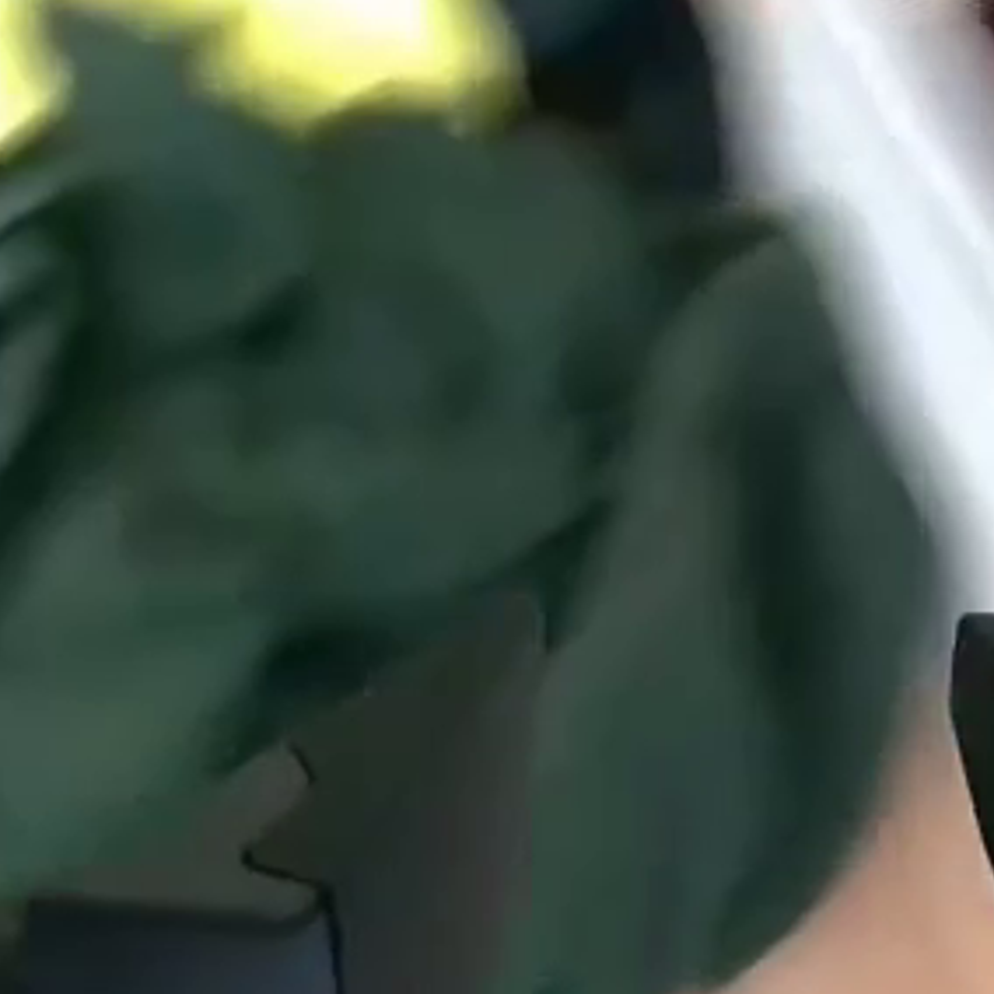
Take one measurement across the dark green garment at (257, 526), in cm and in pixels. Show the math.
Actual size ≈ 18.0 cm
Edge pixels: (106, 856), (441, 128)
Apparent size = √((441 − 106)² + (856 − 128)²) = 801 px
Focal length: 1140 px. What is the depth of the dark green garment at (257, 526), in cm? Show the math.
Distance = focal length × actual size / apparent size = 1140 × 18.0 / 801 = 25.6 cm
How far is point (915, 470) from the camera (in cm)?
28.4
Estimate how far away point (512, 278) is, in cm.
27.8
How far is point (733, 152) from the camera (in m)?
0.326
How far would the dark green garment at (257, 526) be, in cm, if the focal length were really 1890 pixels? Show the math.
Distance = focal length × actual size / apparent size = 1890 × 18.0 / 801 = 42.5 cm
